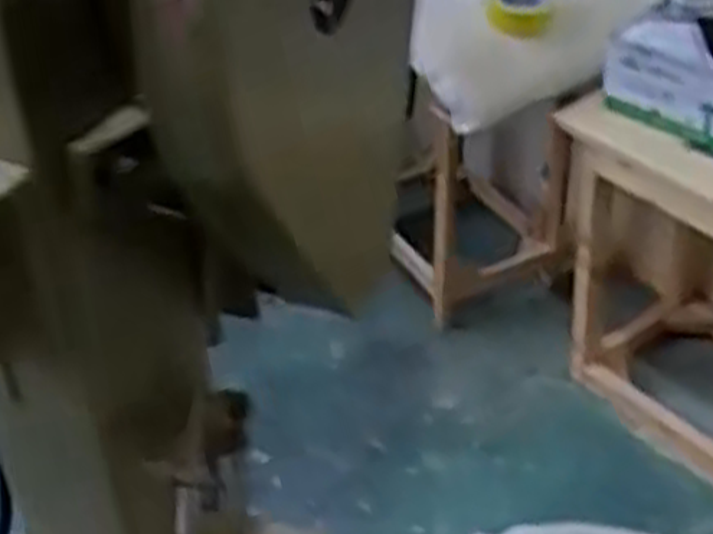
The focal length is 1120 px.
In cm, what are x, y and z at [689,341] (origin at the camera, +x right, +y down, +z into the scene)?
(57.0, 12.8, 195.5)

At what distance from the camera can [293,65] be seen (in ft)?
3.124

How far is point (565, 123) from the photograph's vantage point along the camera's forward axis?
1692 mm

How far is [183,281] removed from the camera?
102.7 centimetres

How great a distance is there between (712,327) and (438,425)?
525 millimetres

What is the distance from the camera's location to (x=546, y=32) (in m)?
1.729

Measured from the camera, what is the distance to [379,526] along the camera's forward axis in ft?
5.459

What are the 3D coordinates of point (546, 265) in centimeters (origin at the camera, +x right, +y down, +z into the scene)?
(35.2, -0.3, 210.2)

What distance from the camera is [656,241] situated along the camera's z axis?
78.78 inches

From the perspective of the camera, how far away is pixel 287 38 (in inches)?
36.86

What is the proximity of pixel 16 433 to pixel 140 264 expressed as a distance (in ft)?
1.403

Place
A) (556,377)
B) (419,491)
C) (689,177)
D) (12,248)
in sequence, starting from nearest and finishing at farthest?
(12,248) → (689,177) → (419,491) → (556,377)

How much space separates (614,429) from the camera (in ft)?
5.814

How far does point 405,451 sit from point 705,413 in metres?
0.523

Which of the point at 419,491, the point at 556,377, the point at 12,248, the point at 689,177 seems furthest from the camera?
the point at 556,377

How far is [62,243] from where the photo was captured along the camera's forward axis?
92.7 centimetres

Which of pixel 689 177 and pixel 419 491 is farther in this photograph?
pixel 419 491

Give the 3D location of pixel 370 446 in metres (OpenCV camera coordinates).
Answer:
(0.023, 0.286, 1.790)

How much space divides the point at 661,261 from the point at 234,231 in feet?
3.835

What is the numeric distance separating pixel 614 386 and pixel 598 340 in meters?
0.082

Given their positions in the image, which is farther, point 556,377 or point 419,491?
point 556,377

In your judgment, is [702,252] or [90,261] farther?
[702,252]

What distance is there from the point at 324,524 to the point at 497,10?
0.805m
